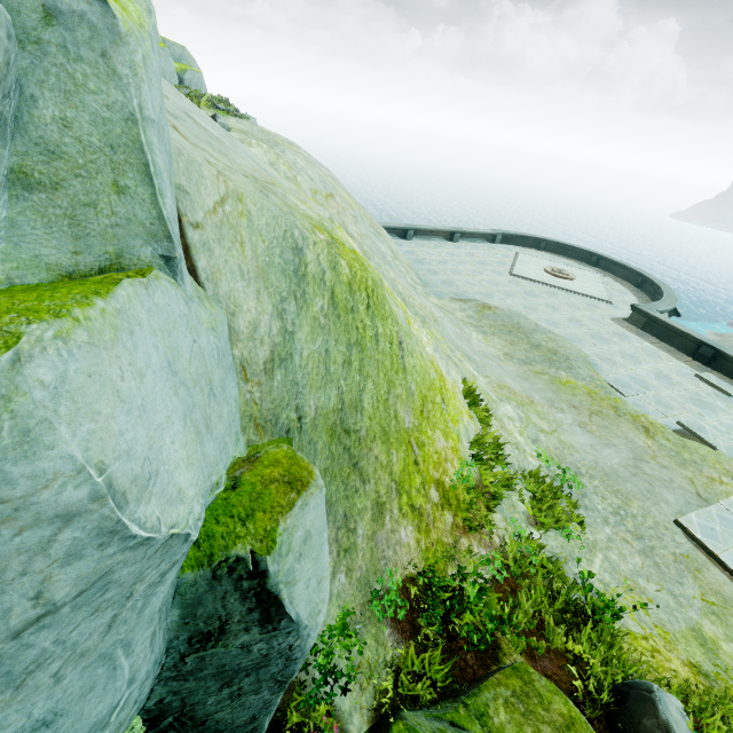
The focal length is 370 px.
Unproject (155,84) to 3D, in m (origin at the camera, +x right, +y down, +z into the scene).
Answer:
(-1.36, -1.82, 2.37)

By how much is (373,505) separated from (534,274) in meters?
21.6

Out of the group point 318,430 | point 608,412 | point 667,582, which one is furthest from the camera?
point 608,412

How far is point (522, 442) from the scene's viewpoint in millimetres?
8422

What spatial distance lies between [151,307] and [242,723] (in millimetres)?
3785

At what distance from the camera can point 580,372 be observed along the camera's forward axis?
489 inches

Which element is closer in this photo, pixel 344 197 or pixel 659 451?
pixel 659 451

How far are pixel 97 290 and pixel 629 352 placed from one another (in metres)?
18.7

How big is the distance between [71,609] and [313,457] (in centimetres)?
282

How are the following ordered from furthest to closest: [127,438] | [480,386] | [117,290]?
[480,386], [117,290], [127,438]

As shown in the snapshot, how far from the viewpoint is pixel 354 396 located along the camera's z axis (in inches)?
176

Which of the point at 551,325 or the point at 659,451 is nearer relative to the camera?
the point at 659,451

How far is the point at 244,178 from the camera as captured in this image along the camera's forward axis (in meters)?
3.74

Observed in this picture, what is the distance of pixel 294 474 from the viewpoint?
277 centimetres

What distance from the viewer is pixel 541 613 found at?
17.4 feet

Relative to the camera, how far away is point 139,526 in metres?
1.58

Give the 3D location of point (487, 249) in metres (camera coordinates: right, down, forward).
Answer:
(8.49, -8.25, 25.75)

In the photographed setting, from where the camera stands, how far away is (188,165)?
10.0ft

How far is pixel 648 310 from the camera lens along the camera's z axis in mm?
17641

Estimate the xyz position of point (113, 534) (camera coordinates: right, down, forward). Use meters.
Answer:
(-1.00, 0.67, 1.46)

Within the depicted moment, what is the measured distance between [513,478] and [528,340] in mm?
8377

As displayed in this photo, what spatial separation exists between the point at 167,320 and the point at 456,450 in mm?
5048

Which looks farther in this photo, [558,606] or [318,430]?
[558,606]
